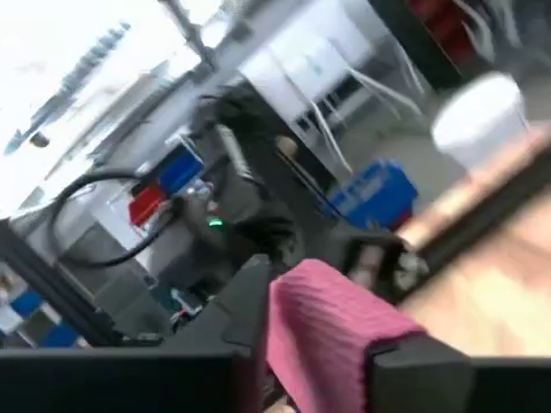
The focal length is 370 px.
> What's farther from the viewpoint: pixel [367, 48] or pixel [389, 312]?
pixel [367, 48]
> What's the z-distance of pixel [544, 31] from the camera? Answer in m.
That's 2.89 m.
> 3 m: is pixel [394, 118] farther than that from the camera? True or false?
True
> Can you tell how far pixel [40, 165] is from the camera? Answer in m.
Somewhere near 3.78 m.
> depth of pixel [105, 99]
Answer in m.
About 3.79 m from the camera.
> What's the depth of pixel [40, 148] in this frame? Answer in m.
I'd estimate 3.73 m.
